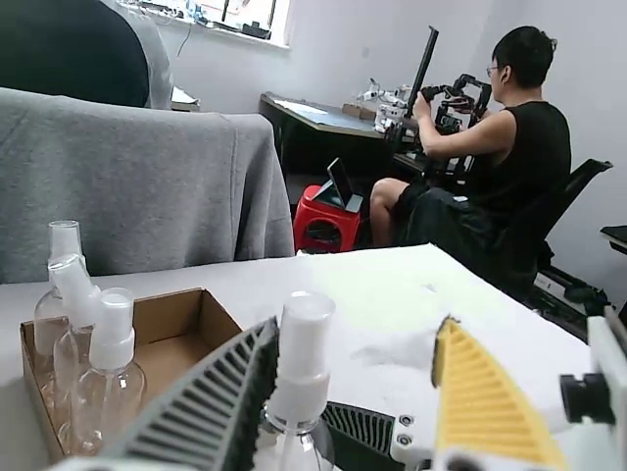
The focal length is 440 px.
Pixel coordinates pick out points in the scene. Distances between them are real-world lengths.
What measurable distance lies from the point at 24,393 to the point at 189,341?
14.9 cm

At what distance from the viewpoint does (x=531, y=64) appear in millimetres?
1457

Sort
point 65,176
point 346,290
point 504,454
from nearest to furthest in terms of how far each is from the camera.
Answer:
1. point 504,454
2. point 65,176
3. point 346,290

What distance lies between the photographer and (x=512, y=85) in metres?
1.514

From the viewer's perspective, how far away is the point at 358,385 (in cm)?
46.5

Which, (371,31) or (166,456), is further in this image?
(371,31)

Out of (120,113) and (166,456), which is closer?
(166,456)

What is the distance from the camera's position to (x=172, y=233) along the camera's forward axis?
55.8 centimetres

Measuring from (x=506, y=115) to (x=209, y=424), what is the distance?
5.127ft

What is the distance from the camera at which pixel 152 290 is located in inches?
21.40

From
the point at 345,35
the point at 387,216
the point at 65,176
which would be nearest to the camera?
the point at 65,176

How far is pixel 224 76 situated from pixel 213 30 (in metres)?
0.217

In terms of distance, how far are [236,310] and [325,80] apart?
7.594 ft

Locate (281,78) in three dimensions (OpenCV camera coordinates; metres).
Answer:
(-0.184, -0.892, 2.465)

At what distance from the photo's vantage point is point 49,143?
442 mm

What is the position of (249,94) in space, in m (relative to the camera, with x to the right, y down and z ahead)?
(-0.355, -0.780, 2.405)

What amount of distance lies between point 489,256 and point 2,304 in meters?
1.425

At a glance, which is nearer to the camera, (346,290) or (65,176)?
(65,176)

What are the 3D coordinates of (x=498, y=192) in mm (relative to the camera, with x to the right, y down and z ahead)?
(625, -156, 1511)

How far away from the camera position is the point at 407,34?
108.10 inches

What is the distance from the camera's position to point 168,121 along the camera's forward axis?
1.634ft

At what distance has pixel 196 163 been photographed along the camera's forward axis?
533 millimetres

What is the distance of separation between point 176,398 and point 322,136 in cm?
230.4
